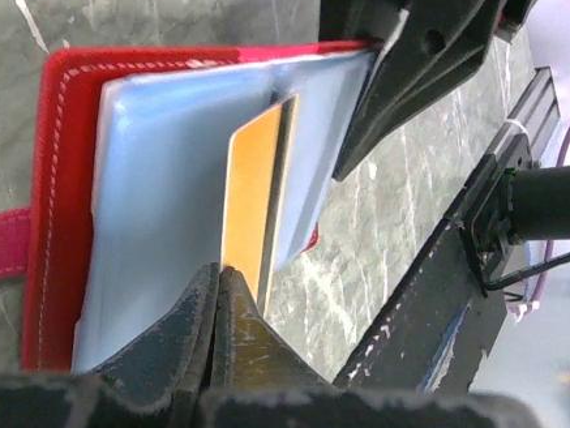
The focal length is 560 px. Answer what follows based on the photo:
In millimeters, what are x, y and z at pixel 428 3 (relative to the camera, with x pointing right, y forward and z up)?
(45, 179, 66)

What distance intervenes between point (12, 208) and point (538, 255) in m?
0.528

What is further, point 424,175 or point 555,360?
point 555,360

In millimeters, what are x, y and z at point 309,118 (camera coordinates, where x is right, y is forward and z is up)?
(8, 194, 33)

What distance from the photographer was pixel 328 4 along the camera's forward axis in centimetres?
20.8

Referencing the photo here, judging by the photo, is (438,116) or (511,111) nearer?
(438,116)

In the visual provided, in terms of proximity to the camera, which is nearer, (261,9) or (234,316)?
(234,316)

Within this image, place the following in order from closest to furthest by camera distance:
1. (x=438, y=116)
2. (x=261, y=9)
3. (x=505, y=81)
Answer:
(x=261, y=9) → (x=438, y=116) → (x=505, y=81)

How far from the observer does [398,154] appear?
36.8 cm

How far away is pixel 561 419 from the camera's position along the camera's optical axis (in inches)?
25.81

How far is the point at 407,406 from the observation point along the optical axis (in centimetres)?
3.4

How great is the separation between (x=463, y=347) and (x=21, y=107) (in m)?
0.360

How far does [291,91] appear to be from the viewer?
173 mm

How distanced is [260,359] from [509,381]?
1.599 ft

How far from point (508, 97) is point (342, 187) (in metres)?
0.341

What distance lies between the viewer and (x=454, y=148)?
1.467ft

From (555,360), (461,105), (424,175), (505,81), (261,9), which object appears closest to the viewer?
(261,9)

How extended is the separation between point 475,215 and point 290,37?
239mm

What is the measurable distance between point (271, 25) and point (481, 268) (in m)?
0.274

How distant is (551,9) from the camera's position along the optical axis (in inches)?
26.80

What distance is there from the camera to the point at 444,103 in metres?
0.436

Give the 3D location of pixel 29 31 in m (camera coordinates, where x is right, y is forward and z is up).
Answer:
(-0.079, 0.168, 0.056)

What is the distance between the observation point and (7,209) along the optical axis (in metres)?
0.160
